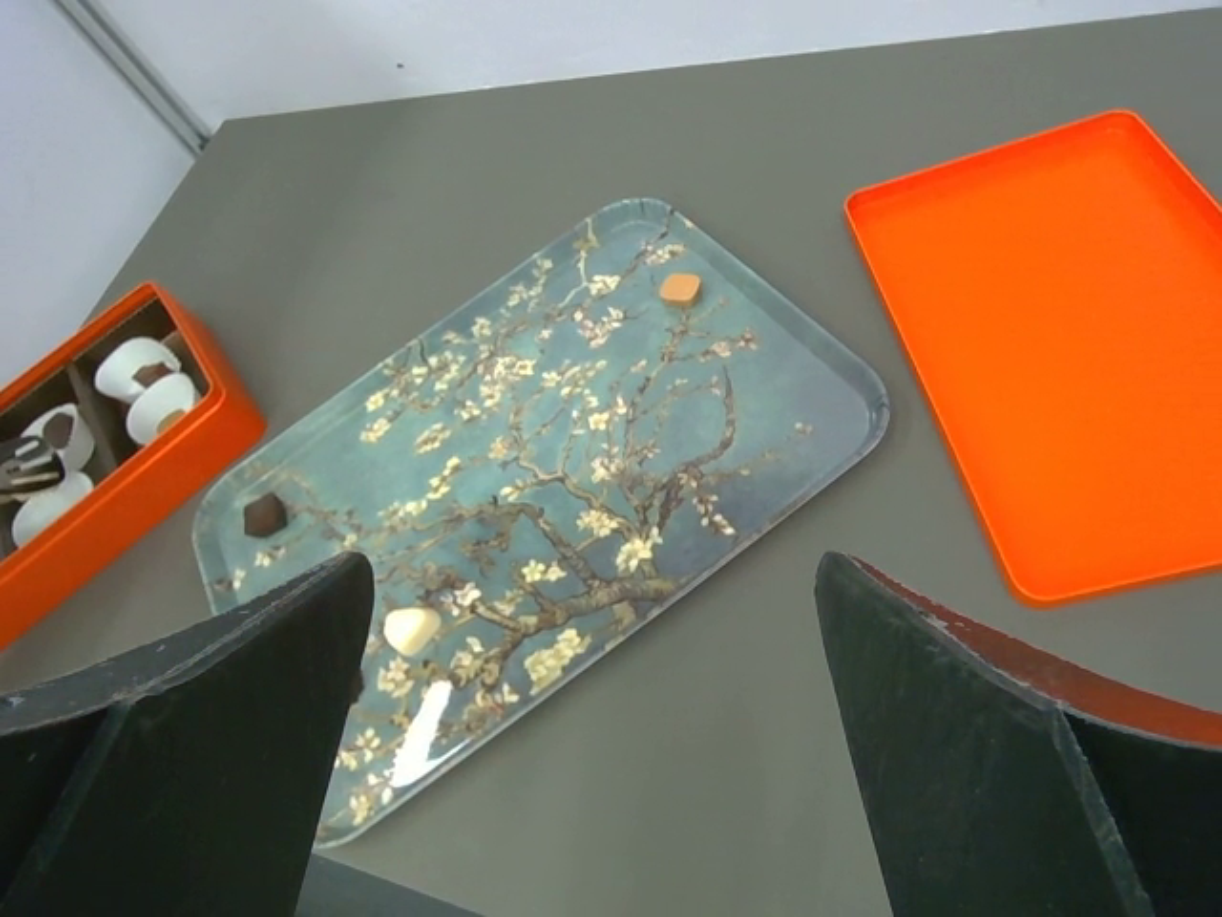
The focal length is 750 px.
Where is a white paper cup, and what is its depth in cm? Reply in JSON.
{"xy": [134, 354], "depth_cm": 67.9}
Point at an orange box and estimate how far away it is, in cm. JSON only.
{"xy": [142, 482], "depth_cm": 57.4}
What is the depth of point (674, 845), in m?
0.380
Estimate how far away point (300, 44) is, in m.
0.801
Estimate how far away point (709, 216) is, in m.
0.593
